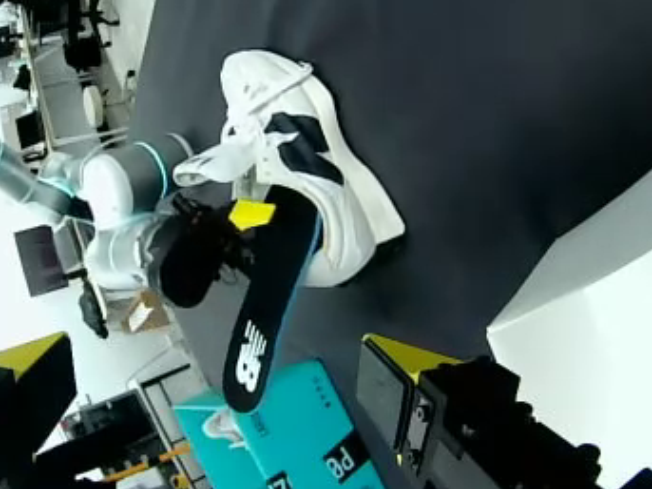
far object point column 111, row 307 vs point column 535, row 14 = point column 111, row 307
point column 459, row 292 ↔ point column 88, row 21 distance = 4.065m
line length point column 111, row 307 to point column 474, row 244 = 2.845m
viewer distance to point column 88, row 21 = 2.904m
distance from camera to point column 362, row 80 = 0.370m
point column 242, row 120 z-depth = 0.390m
Distance (point column 242, row 120, point column 362, row 80) = 0.129m
